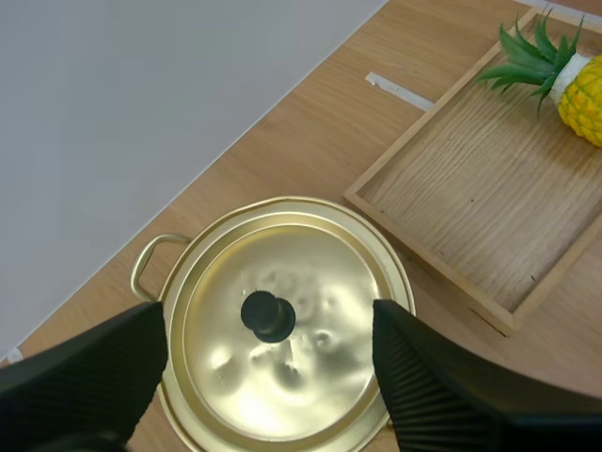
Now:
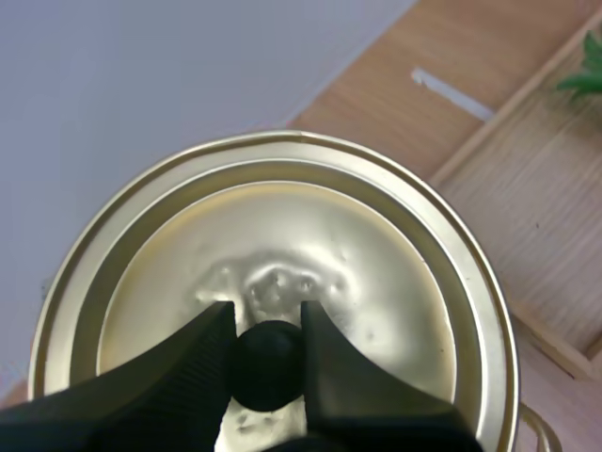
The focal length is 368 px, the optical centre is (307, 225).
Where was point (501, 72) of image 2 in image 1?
[445, 72]
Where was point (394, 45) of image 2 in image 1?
[352, 53]
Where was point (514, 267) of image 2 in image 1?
[450, 237]
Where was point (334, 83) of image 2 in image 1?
[298, 88]
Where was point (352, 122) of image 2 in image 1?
[312, 120]
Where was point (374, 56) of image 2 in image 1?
[334, 63]
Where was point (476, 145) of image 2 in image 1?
[416, 131]
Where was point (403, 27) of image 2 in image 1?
[361, 38]
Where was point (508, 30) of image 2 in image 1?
[451, 36]
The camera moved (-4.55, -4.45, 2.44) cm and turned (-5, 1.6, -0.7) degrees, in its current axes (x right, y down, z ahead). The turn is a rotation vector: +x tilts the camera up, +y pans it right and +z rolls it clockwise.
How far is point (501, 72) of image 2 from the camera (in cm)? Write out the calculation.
Same point in image 1: (445, 72)
Lens distortion: small
Without the rotation = (445, 72) rotated by (5, -1.6, 0.7) degrees = (441, 36)
Shift in x = 441 - 501 = -60 px
Pixels from centre = 441 - 307 = 134 px
Depth = (focal length × move right - pixels from centre × move ahead) / shift = (368 × (-4.55) - 134 × 2.44) / (-60) = (-1674.4 - 326.96) / (-60) = -2001.36 / (-60) = 33.4 cm
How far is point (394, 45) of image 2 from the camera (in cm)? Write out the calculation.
Same point in image 1: (352, 53)
Lens distortion: small
Without the rotation = (352, 53) rotated by (5, -1.6, 0.7) degrees = (346, 13)
Shift in x = 346 - 394 = -48 px
Pixels from centre = 346 - 307 = 39 px
Depth = (focal length × move right - pixels from centre × move ahead) / shift = (368 × (-4.55) - 39 × 2.44) / (-48) = (-1674.4 - 95.16) / (-48) = -1769.56 / (-48) = 36.9 cm
